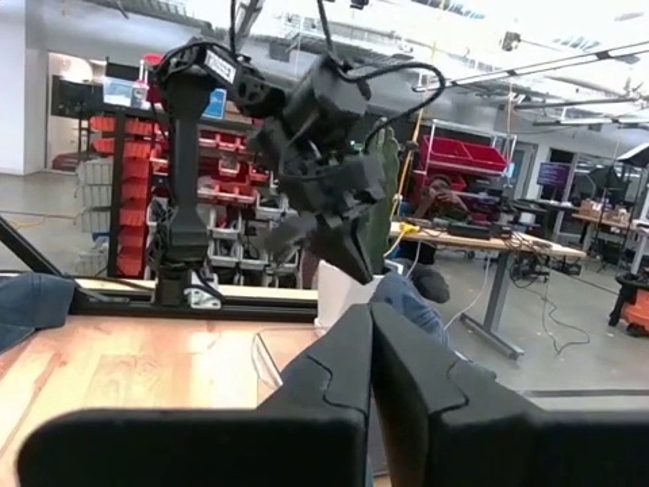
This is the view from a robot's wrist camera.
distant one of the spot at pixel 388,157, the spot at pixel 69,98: The spot at pixel 69,98.
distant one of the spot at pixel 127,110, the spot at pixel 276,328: The spot at pixel 127,110.
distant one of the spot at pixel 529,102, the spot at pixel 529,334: The spot at pixel 529,102.
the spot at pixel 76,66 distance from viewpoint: 4.87 meters.
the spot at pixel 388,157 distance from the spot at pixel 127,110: 2.16 meters.
